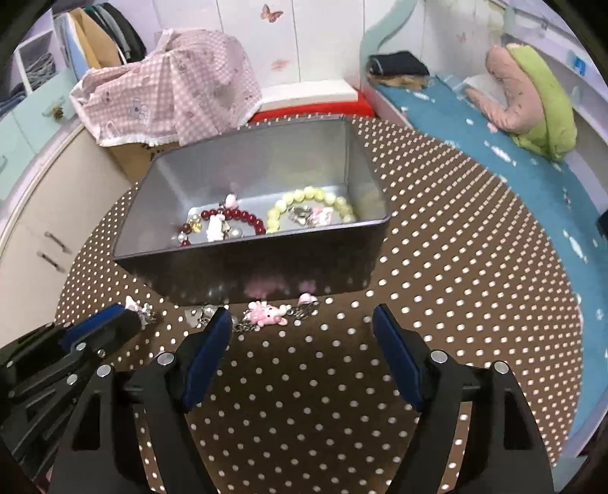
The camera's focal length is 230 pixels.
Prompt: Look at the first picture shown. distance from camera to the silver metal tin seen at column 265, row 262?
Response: 11 centimetres.

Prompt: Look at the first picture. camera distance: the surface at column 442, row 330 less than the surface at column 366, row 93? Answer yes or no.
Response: Yes.

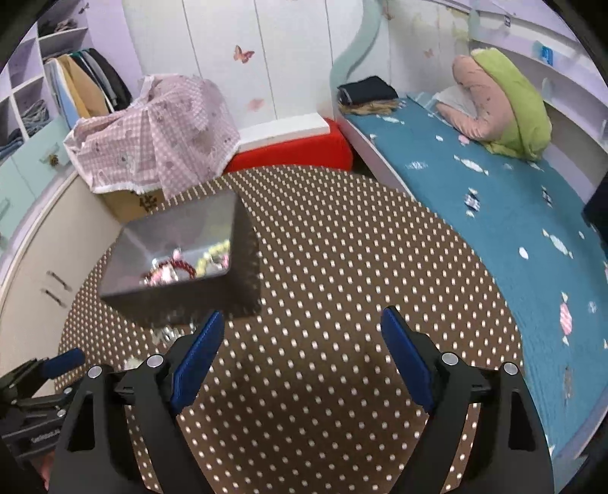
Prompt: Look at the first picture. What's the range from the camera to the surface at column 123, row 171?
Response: 78 centimetres.

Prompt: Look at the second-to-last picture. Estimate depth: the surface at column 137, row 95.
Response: 50 centimetres.

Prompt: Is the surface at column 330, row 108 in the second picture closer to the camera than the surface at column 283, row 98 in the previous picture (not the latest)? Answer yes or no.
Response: No.

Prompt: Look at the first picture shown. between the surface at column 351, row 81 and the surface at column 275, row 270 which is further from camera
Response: The surface at column 351, row 81.

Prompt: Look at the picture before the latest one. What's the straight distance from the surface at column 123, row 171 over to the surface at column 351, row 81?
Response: 141 centimetres.

